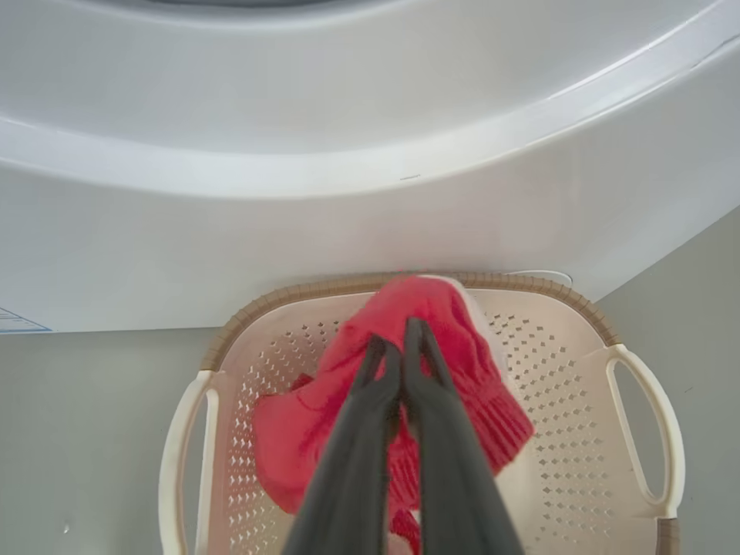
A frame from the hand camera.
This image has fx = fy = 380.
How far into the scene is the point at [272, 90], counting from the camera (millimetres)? 158 millimetres
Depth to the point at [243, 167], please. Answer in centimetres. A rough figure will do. 19 centimetres
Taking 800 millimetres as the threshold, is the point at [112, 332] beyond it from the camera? no
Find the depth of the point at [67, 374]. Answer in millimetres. 356 millimetres
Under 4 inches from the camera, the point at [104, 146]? no
